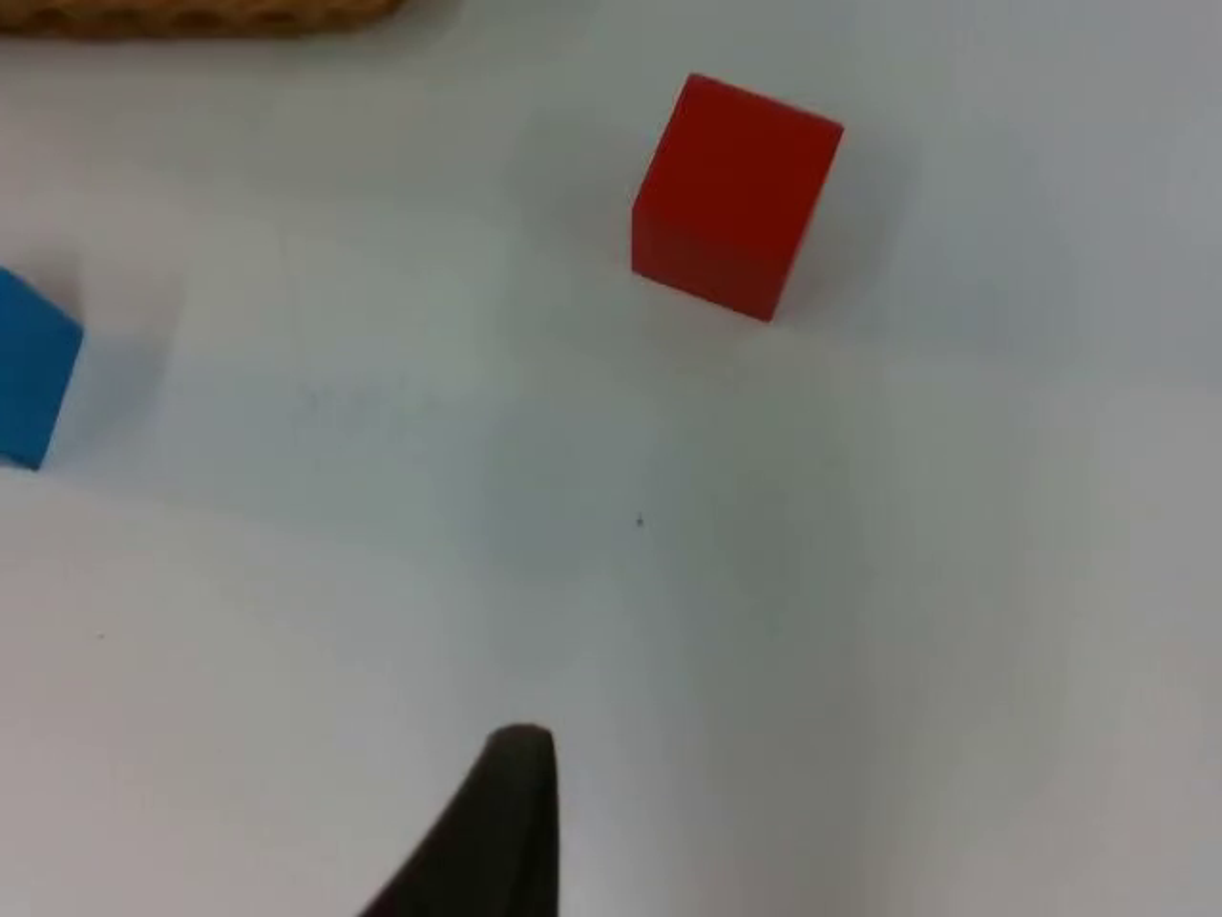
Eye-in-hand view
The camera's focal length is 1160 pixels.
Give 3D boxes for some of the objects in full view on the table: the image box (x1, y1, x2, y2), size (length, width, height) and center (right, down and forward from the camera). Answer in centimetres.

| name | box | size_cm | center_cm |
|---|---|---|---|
| red cube | [632, 75, 844, 321] | [4.9, 4.8, 4.8] | [3.7, -7.6, 36.1] |

